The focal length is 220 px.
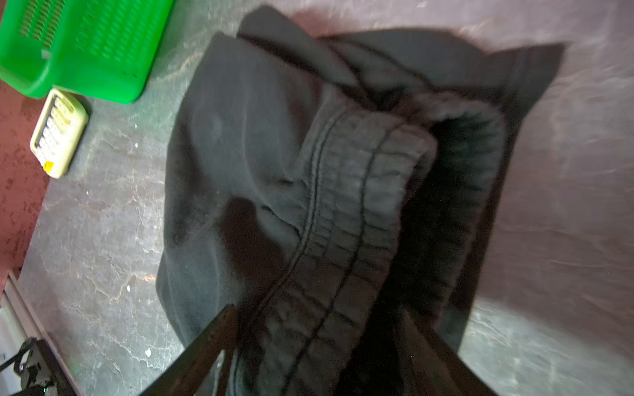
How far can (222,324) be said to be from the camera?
3.22 inches

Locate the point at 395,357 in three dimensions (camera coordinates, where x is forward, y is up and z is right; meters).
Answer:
(0.100, -0.070, 0.037)

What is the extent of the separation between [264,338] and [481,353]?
5.27 inches

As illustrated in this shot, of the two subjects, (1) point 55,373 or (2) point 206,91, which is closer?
(2) point 206,91

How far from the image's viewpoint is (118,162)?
334 millimetres

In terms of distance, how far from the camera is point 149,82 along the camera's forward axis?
1.063 ft

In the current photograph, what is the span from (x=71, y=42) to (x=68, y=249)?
12.00 inches

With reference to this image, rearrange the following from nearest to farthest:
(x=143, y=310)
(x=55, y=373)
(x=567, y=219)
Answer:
(x=567, y=219) < (x=143, y=310) < (x=55, y=373)

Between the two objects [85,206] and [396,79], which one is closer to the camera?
[396,79]

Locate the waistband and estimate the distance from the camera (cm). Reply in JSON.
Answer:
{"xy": [342, 205], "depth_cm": 9.4}

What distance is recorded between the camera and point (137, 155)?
0.315 metres

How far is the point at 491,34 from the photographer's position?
15.2 centimetres

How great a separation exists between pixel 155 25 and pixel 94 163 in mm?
231

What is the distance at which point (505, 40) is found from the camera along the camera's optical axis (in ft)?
0.486

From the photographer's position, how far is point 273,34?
0.157m

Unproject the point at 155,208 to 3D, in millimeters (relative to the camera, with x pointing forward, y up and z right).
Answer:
(282, -19, -200)

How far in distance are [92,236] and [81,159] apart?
0.475 ft

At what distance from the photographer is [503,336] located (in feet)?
0.426
